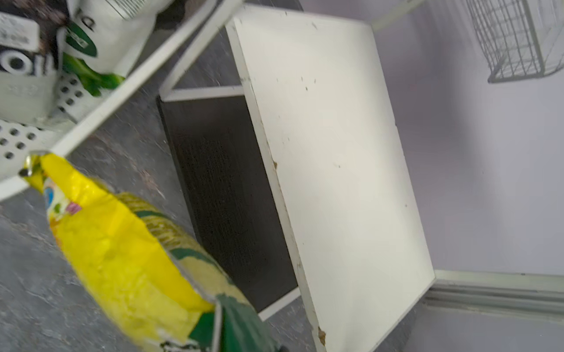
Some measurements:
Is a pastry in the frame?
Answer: No
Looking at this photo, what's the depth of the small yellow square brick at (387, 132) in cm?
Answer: I don't see a small yellow square brick.
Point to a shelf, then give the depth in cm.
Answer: (334, 172), 26.9 centimetres
